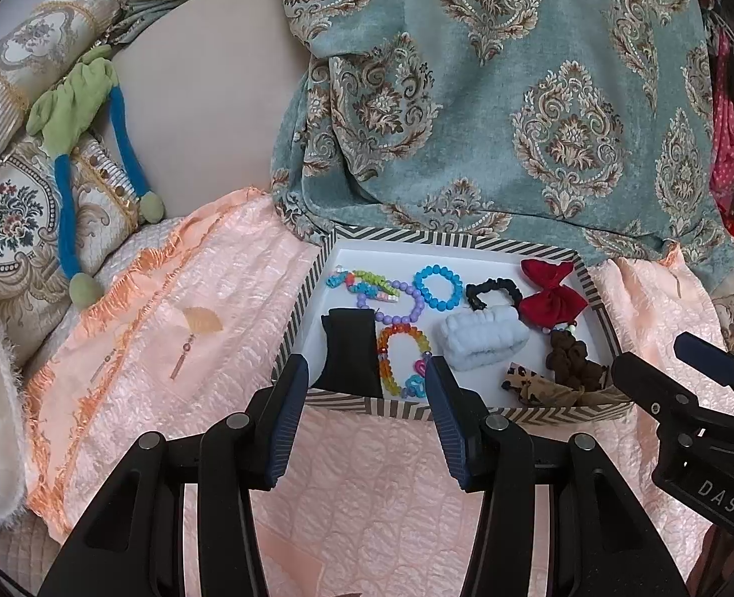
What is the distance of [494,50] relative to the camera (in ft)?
1.062

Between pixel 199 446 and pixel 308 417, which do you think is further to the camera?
pixel 308 417

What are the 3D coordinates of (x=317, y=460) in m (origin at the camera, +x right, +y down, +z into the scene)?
(-0.039, 0.128, 0.219)

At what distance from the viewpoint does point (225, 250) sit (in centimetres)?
41.8

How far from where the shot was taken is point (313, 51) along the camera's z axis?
0.334 m

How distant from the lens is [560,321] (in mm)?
288

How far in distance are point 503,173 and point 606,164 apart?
7.36 inches

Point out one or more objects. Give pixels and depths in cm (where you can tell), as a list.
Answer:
- pale blue band (484, 337)
- red bow (549, 289): 31.3 cm
- black pouch (348, 352): 26.0 cm
- blue bead bracelet (438, 287)
- black scrunchie (492, 292): 34.3 cm
- rainbow bead bracelet (394, 349)

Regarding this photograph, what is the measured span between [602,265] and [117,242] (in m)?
0.888

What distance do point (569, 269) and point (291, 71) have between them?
0.515 meters

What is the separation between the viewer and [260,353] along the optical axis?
0.907 ft

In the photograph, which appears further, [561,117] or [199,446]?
[561,117]

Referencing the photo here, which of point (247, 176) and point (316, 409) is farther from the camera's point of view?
point (247, 176)

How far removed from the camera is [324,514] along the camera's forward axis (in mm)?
186

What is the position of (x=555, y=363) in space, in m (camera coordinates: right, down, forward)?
(0.179, 0.063, 0.250)

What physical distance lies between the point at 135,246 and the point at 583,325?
2.563 feet

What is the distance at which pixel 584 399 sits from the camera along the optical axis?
21.2cm

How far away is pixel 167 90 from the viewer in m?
0.427
